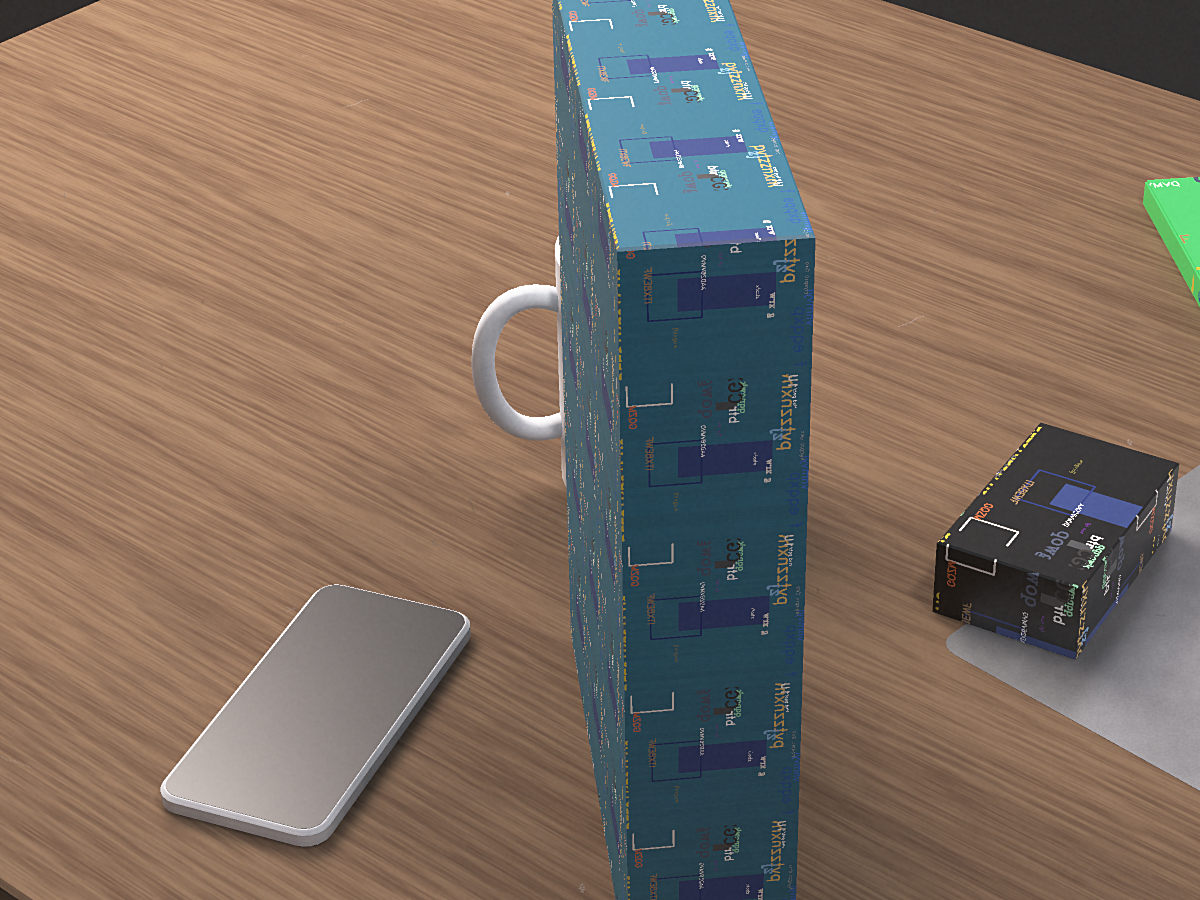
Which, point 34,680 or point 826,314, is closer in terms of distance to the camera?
point 34,680

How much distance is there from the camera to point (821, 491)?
117.0cm

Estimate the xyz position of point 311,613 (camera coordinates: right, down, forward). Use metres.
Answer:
(-0.115, 0.065, 1.091)

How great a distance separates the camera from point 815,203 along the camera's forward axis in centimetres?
138.4

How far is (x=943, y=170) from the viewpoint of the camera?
1.411 m

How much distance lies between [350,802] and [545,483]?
0.727 ft

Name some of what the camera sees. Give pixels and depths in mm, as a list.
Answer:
- phone (317, 715): 1037 mm

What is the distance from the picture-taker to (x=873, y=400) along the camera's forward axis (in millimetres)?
1229

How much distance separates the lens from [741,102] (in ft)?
2.773

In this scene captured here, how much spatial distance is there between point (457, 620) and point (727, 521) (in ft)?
0.918

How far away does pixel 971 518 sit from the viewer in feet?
3.576

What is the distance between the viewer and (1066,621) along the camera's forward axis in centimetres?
106.2

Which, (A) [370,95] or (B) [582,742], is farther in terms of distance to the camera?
(A) [370,95]

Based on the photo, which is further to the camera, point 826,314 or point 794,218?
point 826,314

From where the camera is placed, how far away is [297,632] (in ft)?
3.545

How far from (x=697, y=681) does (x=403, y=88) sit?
71.1cm

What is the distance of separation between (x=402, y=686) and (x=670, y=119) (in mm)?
304

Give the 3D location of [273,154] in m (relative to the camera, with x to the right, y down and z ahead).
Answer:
(-0.172, -0.156, 1.439)
